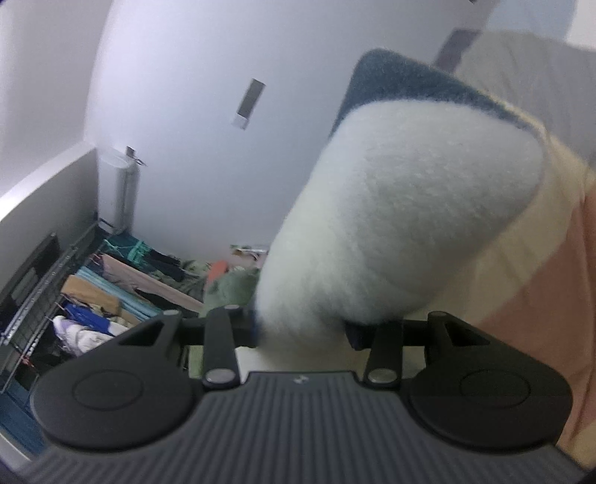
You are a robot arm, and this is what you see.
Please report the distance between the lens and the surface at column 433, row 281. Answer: 7.6 cm.
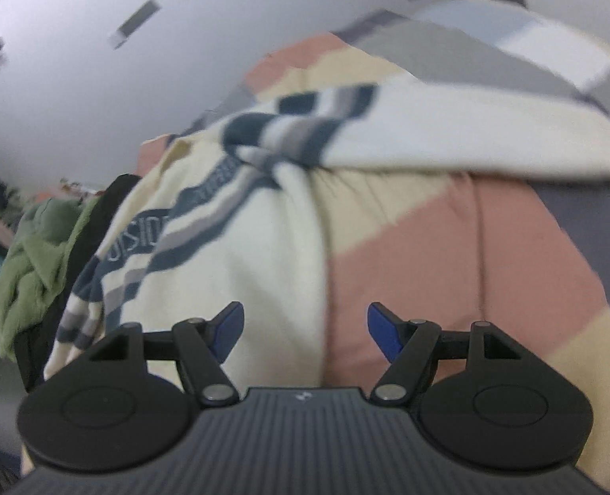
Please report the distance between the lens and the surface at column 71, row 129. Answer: 132.6 cm.
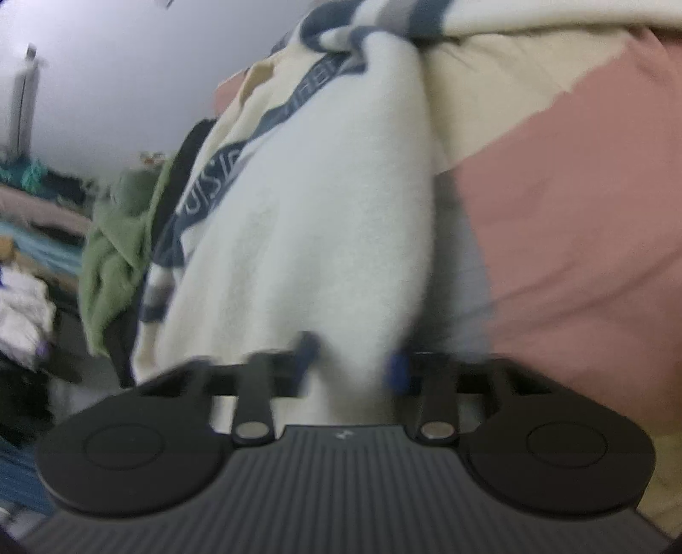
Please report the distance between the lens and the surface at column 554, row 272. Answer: 10.3 cm.
